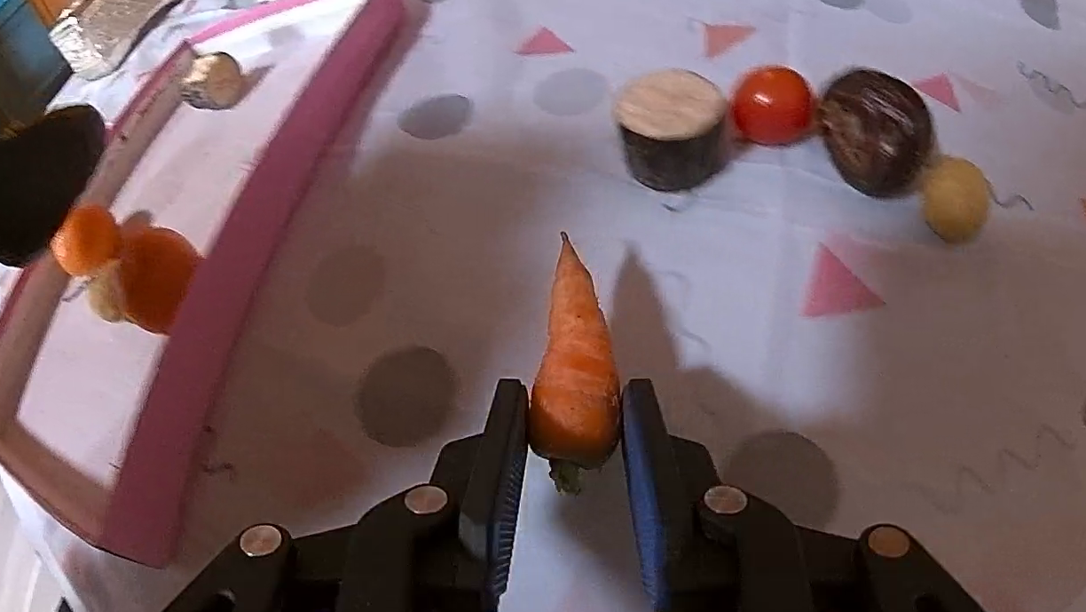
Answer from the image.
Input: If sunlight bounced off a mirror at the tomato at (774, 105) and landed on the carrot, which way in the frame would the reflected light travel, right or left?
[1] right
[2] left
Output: [2]
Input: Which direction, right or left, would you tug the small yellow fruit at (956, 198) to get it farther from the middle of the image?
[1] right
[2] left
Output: [1]
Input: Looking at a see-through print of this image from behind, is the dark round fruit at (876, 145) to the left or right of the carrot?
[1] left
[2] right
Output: [1]
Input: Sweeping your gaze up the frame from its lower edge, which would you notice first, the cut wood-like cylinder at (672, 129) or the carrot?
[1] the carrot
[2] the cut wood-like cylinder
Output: [1]
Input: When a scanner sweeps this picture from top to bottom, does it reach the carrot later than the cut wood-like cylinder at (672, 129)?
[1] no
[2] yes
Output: [2]
